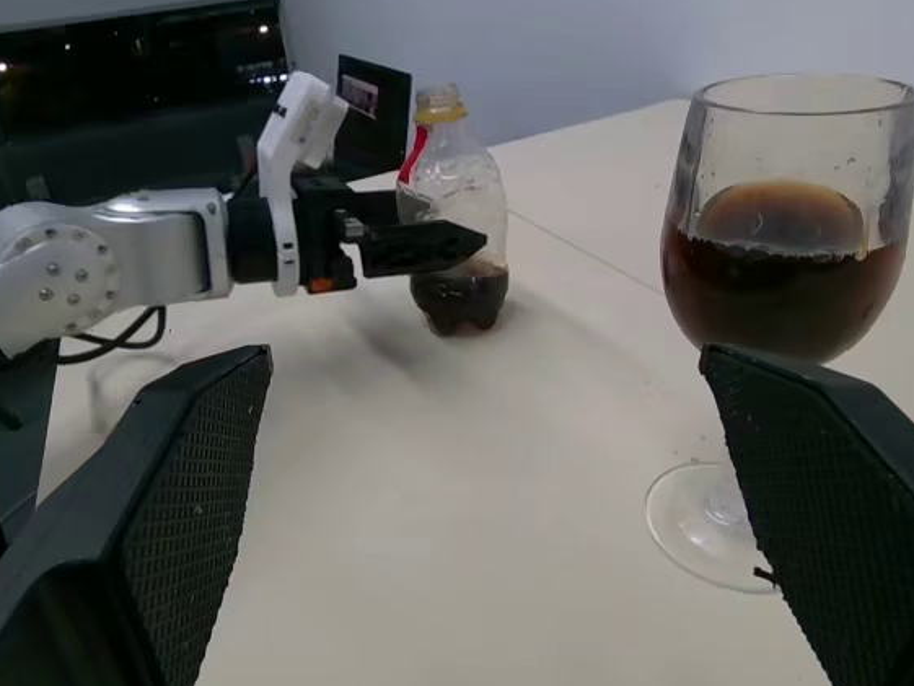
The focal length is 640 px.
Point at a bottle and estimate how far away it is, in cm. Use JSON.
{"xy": [450, 180], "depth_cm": 37.4}
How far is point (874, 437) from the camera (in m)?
0.067
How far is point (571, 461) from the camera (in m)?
0.317
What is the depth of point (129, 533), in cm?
5.8
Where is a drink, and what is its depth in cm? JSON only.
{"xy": [776, 271], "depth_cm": 18.2}
